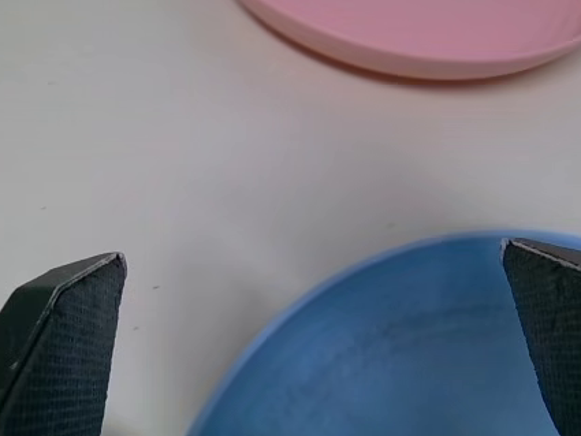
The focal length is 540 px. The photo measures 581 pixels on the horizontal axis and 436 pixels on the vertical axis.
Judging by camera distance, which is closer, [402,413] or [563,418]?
[563,418]

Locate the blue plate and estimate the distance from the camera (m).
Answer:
(417,414), 0.144 m

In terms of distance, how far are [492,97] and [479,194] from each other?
5.3cm

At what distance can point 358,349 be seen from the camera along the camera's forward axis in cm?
15.0

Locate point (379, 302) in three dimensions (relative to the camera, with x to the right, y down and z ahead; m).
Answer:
(0.025, 0.024, 0.155)

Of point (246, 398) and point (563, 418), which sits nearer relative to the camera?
point (563, 418)

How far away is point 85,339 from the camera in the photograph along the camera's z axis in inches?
3.09

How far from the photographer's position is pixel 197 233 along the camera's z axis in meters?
0.181

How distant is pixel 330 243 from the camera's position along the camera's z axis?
0.182 meters

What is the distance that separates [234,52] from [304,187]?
0.076m

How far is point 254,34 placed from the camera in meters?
0.238

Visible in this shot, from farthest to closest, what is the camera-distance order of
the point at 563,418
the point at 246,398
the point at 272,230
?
the point at 272,230
the point at 246,398
the point at 563,418

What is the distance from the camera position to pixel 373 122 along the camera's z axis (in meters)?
0.218

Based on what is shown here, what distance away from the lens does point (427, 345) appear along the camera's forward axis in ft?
0.502

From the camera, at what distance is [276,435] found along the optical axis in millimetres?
136

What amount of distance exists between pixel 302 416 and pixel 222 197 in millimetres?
82

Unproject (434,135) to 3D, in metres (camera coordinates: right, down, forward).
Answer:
(0.056, -0.032, 0.217)

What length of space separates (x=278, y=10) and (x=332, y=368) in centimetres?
14.4
